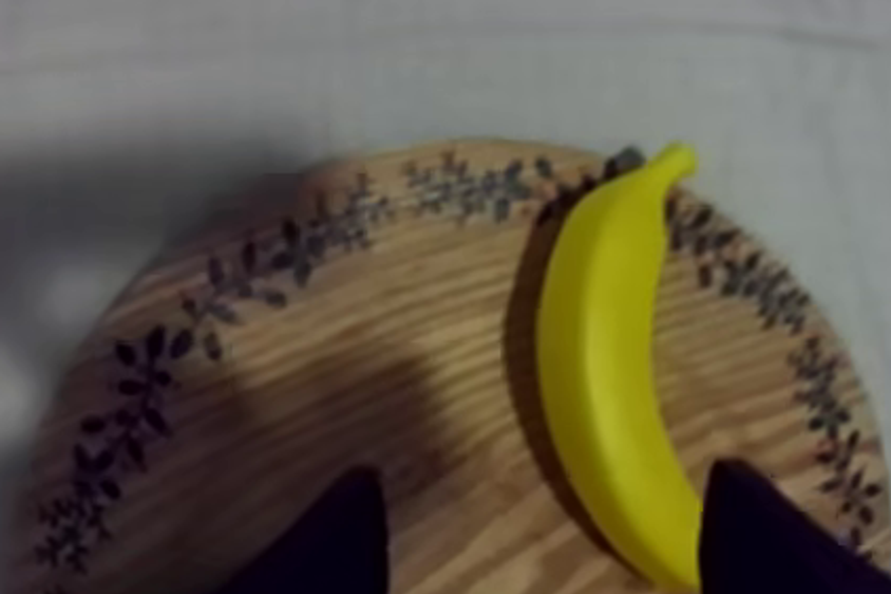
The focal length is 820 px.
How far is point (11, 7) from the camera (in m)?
0.222
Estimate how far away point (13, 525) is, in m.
0.217
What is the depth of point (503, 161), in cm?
26.7
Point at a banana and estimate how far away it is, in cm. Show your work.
Location: (613, 392)
Opposite edges: (613, 177), (620, 562)
Apparent size = sqrt((620 - 613)**2 + (562 - 177)**2) = 385 px
Real size ~ 12.7 cm
Distance = focal length * real size / apparent size = 820 * 12.7 / 385 = 27.0 cm
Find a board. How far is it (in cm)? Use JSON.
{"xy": [313, 383], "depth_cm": 24.9}
